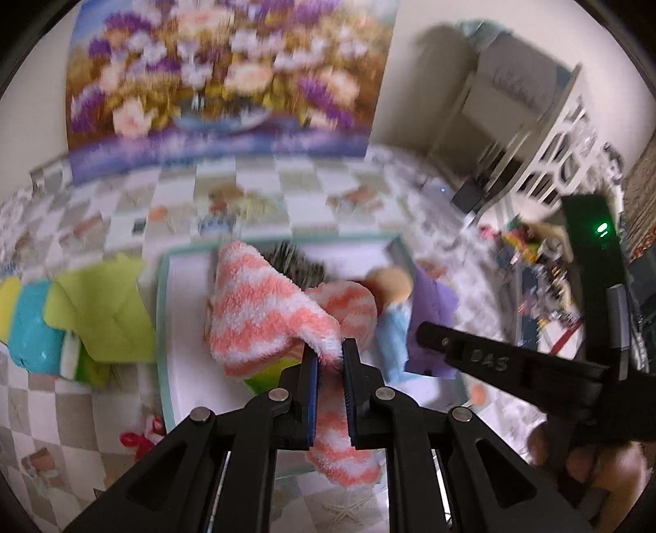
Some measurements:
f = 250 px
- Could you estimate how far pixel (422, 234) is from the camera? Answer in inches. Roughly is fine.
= 15
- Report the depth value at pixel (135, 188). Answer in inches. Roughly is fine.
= 12
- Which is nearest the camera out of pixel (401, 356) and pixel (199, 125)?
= pixel (401, 356)
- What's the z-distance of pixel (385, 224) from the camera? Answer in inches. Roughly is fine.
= 15
